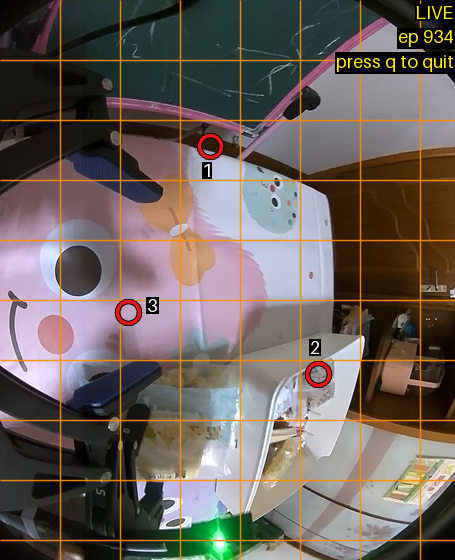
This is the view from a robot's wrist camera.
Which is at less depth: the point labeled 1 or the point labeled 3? the point labeled 3
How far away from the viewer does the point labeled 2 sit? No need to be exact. 27 cm
